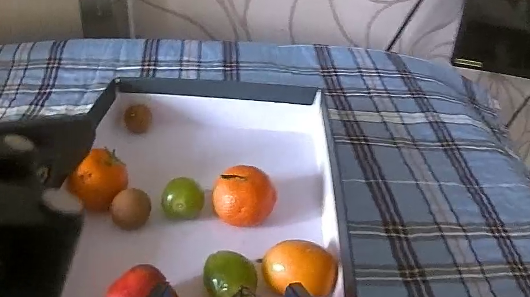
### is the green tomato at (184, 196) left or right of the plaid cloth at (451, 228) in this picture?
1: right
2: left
2: left

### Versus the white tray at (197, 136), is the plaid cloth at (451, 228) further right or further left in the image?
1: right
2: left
1: right

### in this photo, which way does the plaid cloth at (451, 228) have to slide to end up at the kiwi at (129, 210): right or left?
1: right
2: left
2: left

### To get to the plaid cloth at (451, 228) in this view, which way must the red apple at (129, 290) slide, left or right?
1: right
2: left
1: right

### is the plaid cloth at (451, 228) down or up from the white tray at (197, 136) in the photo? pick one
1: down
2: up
1: down

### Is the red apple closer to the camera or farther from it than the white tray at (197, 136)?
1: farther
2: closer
2: closer

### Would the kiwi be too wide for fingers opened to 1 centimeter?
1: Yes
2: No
1: Yes

